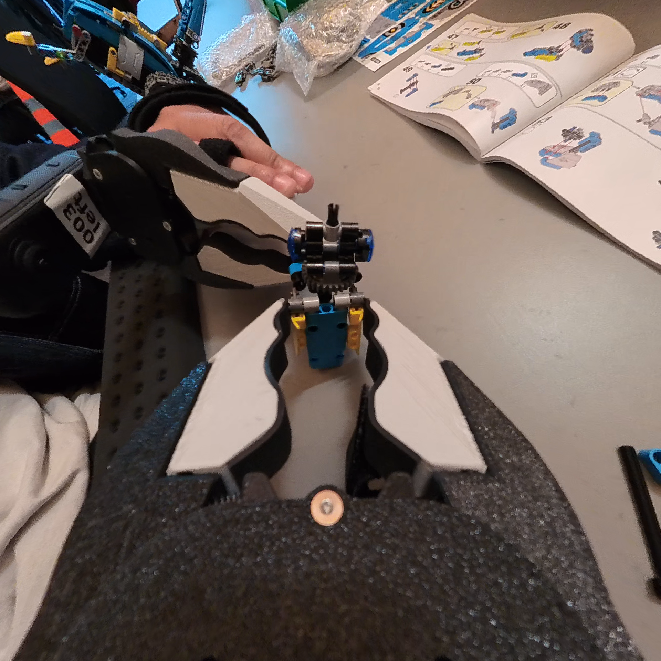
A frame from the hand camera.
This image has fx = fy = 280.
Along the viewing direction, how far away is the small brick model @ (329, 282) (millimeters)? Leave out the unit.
139
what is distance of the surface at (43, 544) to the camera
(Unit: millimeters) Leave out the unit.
223
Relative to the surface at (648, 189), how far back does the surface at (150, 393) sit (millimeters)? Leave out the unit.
55
